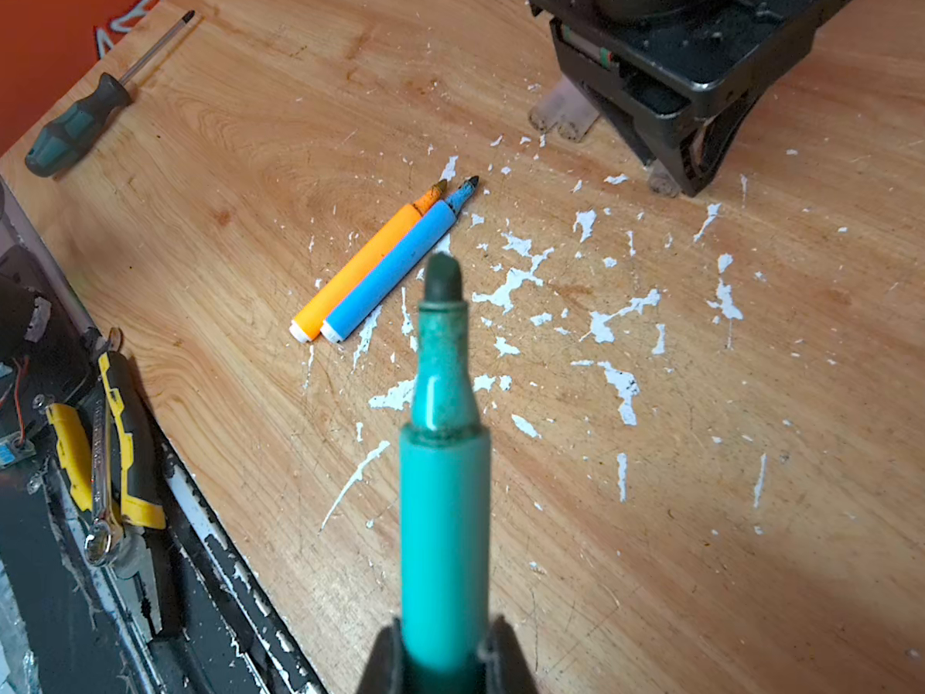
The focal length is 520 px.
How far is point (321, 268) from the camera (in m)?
0.33
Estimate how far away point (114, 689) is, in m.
0.26
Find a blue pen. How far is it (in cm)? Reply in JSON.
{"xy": [434, 225], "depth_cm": 29.9}
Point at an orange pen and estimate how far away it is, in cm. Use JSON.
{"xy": [310, 319], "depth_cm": 29.7}
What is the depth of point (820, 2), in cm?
16.6
